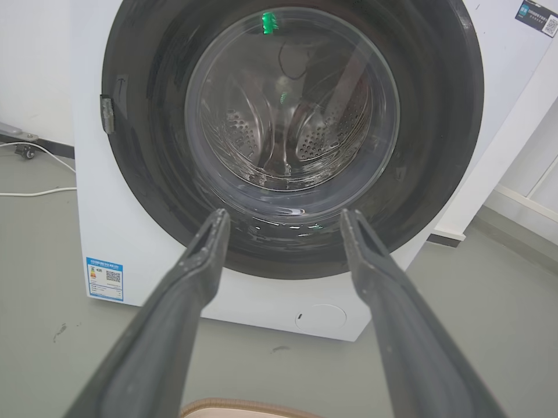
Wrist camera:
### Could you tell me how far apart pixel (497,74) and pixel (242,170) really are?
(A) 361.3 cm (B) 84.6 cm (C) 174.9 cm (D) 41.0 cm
D

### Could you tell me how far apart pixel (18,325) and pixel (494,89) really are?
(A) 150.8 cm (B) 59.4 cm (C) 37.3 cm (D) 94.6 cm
D

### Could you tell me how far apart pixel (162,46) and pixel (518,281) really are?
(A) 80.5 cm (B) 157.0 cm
B

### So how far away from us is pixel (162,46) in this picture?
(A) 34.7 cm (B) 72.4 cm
A

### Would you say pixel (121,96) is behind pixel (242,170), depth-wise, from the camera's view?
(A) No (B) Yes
A

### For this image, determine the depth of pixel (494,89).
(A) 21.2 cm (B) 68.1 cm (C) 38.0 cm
C

